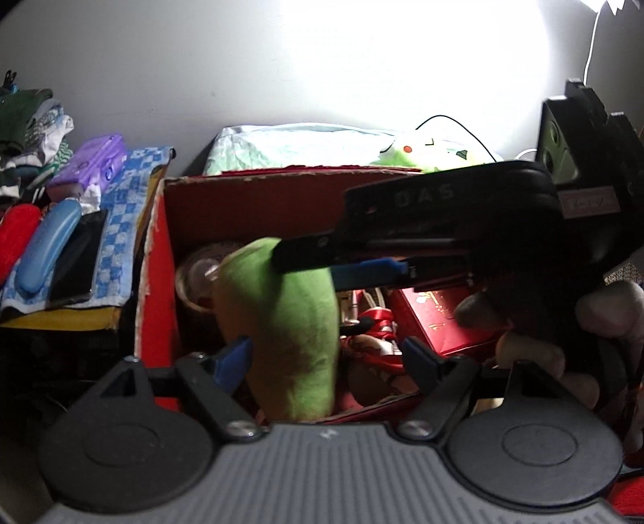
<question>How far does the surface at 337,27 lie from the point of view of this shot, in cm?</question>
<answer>46.6 cm</answer>
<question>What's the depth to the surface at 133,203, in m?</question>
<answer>0.380 m</answer>
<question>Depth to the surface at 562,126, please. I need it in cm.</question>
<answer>9.4 cm</answer>
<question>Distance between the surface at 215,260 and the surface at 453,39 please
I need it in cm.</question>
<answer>69.8 cm</answer>
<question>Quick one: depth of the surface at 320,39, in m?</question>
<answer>0.482 m</answer>
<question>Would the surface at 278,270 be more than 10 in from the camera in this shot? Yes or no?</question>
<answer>no</answer>
